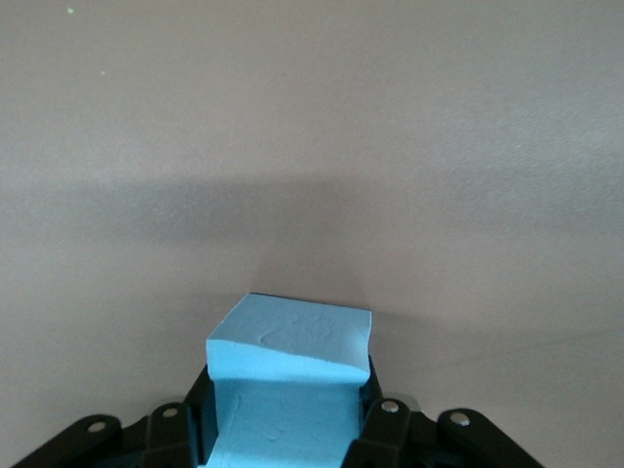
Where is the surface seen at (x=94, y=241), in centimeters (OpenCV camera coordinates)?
(-11.5, 0.3, 19.6)

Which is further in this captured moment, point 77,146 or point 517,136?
point 77,146

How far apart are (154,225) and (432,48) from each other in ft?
0.500

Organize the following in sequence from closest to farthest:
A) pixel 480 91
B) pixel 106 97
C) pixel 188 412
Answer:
pixel 188 412 < pixel 480 91 < pixel 106 97

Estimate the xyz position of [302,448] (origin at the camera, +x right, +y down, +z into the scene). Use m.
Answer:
(-0.004, 0.074, 0.130)

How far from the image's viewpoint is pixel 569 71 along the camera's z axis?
15.0 centimetres

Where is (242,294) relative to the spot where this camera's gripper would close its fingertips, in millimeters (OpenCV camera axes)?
(-25, -30, 23)

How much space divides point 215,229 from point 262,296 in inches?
1.57

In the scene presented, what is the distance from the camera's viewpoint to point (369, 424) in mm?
106

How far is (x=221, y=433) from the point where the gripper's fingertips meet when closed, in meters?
0.040

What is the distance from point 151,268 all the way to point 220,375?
86 millimetres

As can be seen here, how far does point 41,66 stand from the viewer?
0.186 m

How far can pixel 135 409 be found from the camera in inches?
8.18

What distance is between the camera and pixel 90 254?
0.198m

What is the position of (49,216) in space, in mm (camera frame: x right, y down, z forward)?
(-141, -10, 198)

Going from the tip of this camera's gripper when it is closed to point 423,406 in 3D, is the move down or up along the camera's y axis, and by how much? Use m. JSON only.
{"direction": "down", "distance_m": 0.023}

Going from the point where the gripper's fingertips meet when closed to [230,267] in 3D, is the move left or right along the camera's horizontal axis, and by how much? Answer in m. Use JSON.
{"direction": "left", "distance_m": 0.030}

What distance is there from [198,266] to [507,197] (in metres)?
0.147

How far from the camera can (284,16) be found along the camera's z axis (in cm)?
16.3

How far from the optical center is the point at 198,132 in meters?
0.178

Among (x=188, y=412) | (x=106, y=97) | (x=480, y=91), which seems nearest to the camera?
(x=188, y=412)

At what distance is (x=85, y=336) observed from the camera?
0.675 ft

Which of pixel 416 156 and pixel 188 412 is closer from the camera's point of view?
pixel 188 412

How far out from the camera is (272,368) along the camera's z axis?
0.129m

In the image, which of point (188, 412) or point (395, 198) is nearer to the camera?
point (188, 412)

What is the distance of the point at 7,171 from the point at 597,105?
0.923 ft

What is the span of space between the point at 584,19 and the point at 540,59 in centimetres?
2.0
